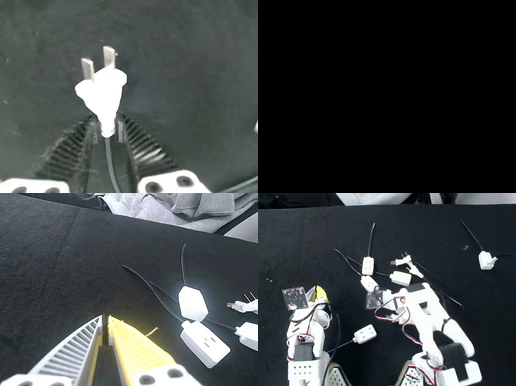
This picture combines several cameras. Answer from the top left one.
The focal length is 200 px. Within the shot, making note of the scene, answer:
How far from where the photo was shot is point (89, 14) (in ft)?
0.322

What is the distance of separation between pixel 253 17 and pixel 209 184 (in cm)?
12.4

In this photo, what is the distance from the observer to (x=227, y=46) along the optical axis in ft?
0.358

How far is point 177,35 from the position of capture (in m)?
0.105

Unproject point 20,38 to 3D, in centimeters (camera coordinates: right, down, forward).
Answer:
(-5.7, -3.0, 10.3)

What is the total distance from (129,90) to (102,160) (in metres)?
0.061

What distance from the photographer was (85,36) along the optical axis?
0.103 metres

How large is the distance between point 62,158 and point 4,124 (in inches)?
2.54

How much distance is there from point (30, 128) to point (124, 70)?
0.241 ft

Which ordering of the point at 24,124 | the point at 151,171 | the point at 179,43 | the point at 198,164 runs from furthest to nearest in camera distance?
the point at 198,164 → the point at 24,124 → the point at 179,43 → the point at 151,171

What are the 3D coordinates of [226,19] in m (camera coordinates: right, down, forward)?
(0.048, -0.039, 0.102)

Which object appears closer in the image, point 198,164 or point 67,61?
point 67,61

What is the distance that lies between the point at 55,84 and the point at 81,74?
1.7 centimetres

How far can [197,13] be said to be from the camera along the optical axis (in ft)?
0.329

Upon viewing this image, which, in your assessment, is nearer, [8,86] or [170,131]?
[8,86]

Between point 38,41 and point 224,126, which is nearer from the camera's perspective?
point 38,41

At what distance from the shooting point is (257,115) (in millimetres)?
131

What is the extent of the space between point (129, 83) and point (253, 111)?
80mm

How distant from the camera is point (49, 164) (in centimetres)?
8.5

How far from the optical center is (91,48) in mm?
107

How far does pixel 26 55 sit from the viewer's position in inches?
4.21

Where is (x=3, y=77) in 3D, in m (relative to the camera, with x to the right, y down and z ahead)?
(-0.072, -0.011, 0.112)

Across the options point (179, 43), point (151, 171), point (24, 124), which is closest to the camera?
point (151, 171)
